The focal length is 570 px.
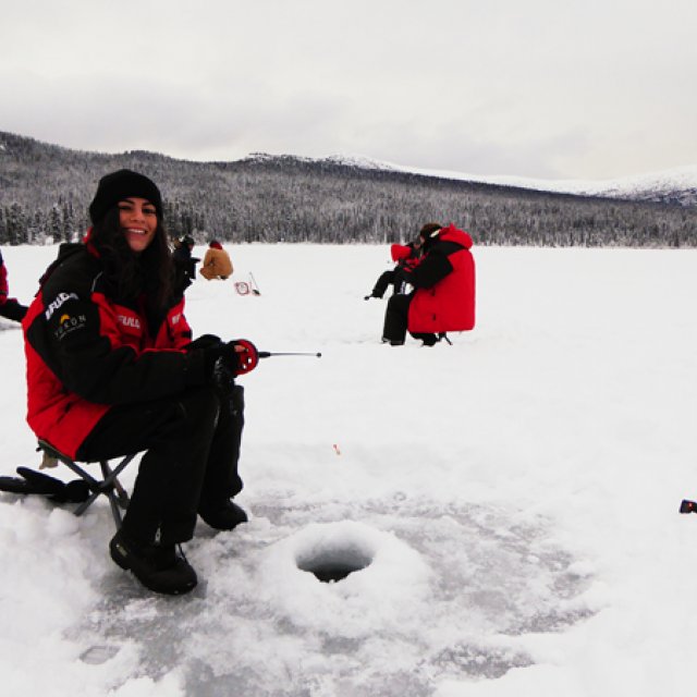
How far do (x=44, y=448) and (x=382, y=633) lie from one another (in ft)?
5.80

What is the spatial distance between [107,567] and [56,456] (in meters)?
0.57

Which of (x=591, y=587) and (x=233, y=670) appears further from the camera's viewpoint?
(x=591, y=587)

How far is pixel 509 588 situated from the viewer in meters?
2.48

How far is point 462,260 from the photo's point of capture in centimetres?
652

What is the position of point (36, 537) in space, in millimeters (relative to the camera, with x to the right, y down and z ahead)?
(-1434, 869, 2604)

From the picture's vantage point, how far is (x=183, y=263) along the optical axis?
2801 millimetres

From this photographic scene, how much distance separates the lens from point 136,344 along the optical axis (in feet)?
8.50

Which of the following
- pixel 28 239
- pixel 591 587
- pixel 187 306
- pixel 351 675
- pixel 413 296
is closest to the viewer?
pixel 351 675

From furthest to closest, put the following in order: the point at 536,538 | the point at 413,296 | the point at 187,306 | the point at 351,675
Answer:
the point at 187,306, the point at 413,296, the point at 536,538, the point at 351,675

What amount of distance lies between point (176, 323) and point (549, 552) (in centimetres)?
214

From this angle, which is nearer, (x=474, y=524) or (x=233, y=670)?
(x=233, y=670)

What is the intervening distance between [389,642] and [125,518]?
123cm

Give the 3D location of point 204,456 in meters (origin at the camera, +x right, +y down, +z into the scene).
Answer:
(-0.63, 0.47, 2.47)

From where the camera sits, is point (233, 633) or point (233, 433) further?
point (233, 433)

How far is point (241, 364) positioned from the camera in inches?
99.3

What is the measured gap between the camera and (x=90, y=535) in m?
2.75

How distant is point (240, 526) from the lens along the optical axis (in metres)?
2.97

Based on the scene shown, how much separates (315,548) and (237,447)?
0.64m

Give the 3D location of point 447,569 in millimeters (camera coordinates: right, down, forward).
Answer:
(456, 1021, 2623)

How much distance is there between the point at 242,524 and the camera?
299 centimetres

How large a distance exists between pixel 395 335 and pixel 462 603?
16.5ft

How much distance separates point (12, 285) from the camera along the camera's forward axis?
1588cm
